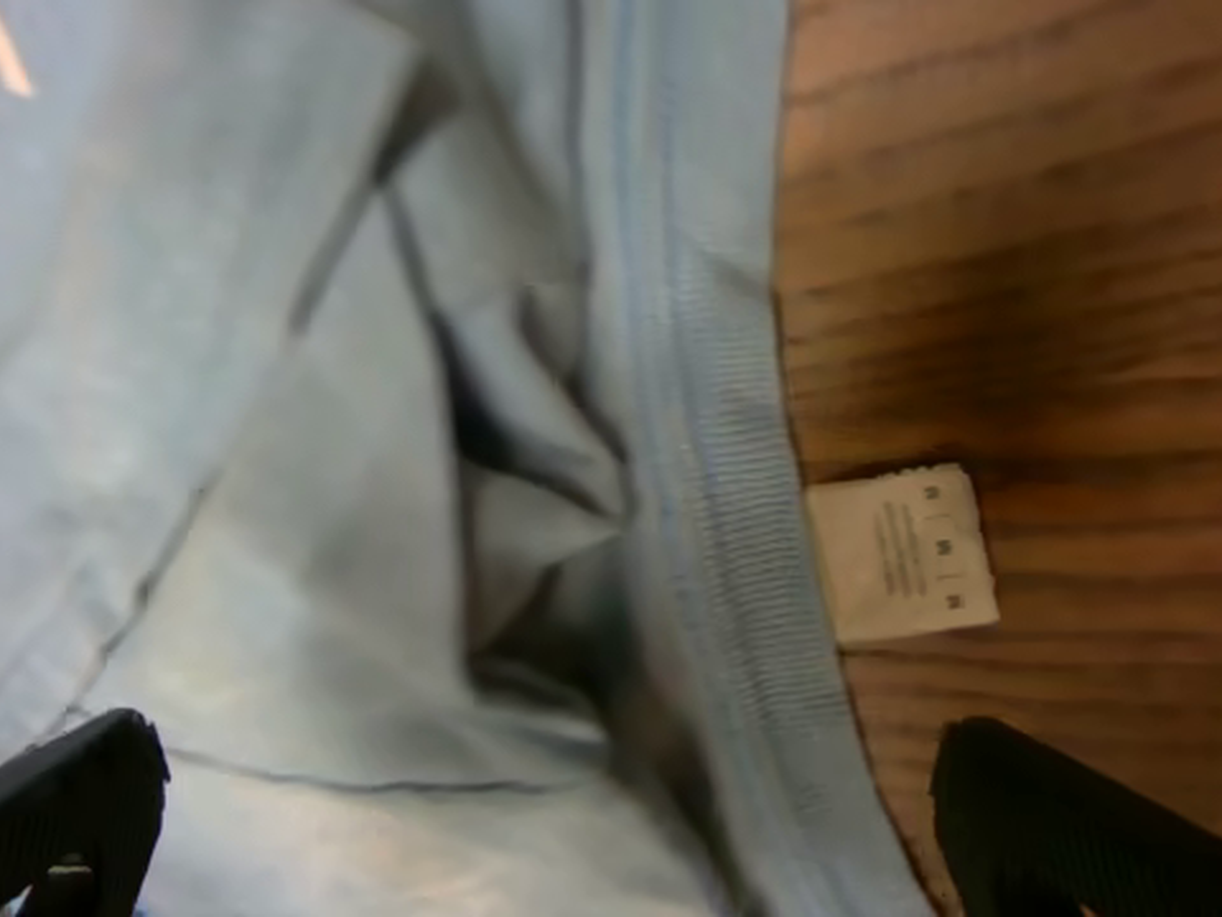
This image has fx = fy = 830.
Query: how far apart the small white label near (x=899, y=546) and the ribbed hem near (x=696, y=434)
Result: 3.6 centimeters
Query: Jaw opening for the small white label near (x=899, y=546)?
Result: 2.4 centimeters
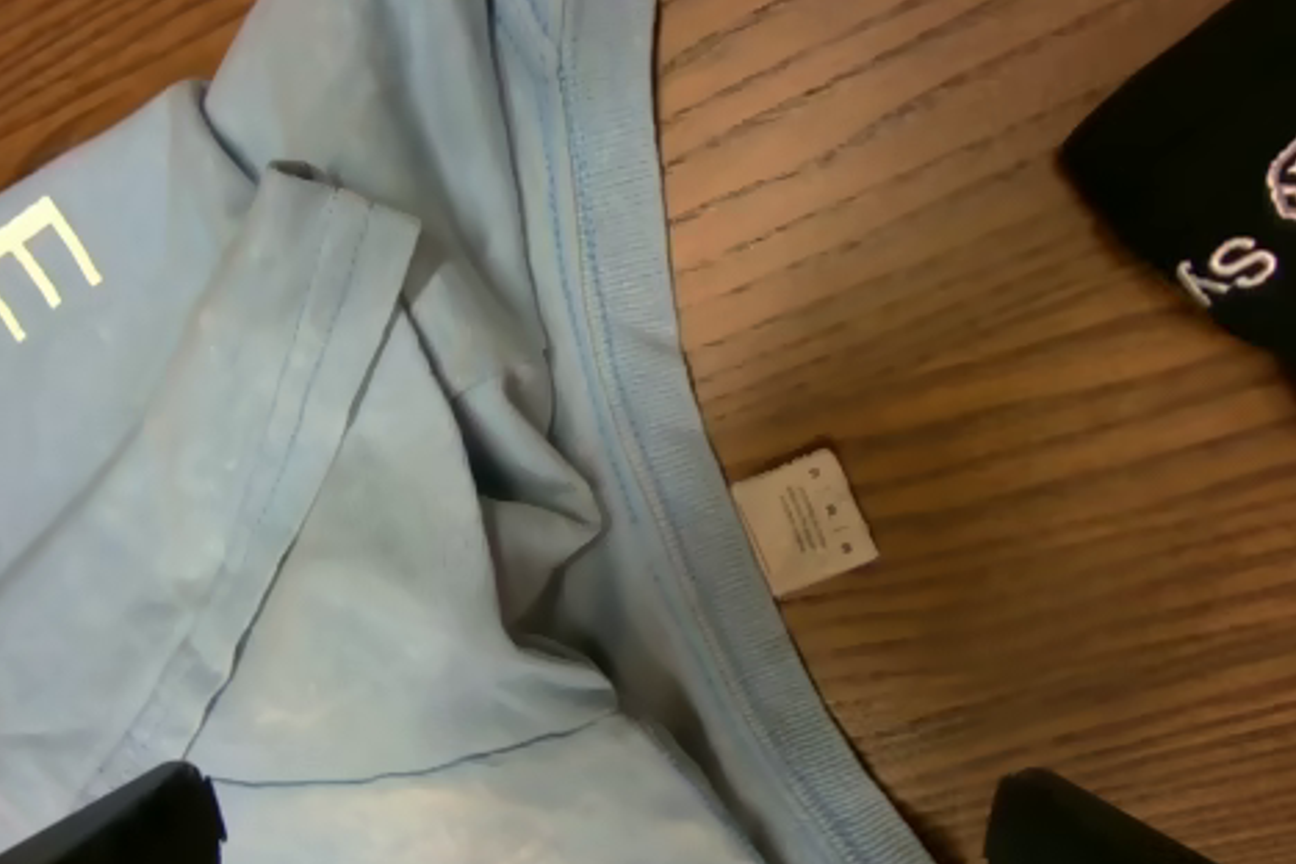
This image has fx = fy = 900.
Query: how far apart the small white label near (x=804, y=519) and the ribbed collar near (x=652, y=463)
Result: 3.5 centimeters
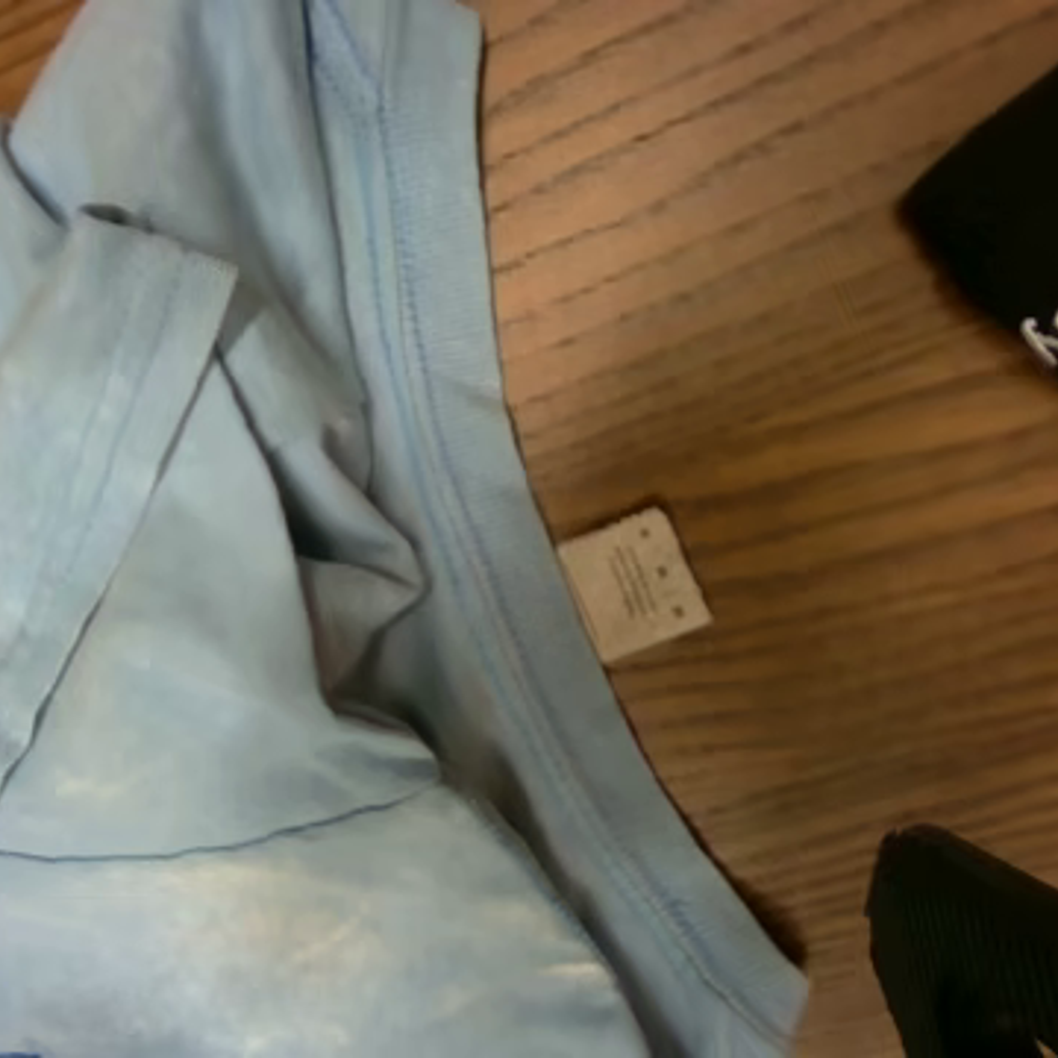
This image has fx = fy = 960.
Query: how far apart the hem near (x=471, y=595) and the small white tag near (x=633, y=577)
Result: 3.4 centimeters
